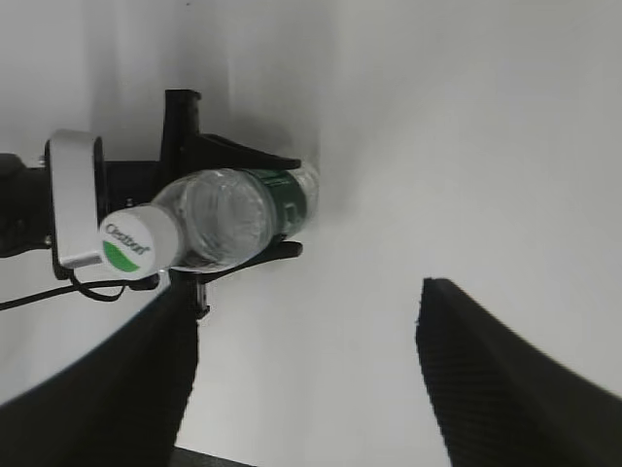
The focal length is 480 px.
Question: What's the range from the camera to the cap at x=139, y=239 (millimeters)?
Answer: About 223 millimeters.

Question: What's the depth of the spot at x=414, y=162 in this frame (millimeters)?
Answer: About 363 millimeters.

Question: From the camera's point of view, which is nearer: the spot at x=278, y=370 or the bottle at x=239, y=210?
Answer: The bottle at x=239, y=210.

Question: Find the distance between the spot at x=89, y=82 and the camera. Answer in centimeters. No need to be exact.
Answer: About 46 centimeters.

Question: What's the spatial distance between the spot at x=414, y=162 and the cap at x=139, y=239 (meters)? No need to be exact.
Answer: About 0.22 meters.

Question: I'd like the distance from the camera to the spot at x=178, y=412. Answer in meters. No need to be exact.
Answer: About 0.11 meters.

